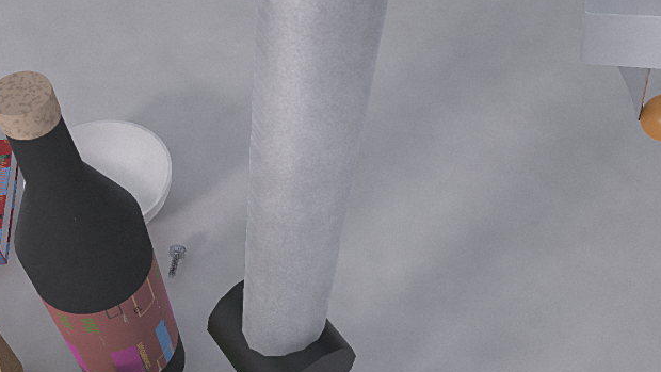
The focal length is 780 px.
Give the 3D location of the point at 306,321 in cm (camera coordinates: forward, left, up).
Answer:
(40.2, 1.3, -7.0)

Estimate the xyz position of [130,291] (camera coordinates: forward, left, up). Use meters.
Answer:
(0.471, 0.122, -0.064)

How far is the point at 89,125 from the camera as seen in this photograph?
699 millimetres

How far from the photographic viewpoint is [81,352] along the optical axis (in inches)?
20.25

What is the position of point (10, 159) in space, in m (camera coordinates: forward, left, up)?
(0.706, 0.294, 0.024)

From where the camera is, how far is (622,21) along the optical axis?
19.29 inches

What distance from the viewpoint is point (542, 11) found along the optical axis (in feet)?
2.864

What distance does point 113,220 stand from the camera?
43.8 cm

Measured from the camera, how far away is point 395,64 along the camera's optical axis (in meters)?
0.818

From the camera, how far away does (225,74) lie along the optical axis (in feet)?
2.647

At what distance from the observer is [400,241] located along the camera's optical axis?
0.682 metres

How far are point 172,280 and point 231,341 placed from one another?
0.744 feet

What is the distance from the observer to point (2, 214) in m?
0.668
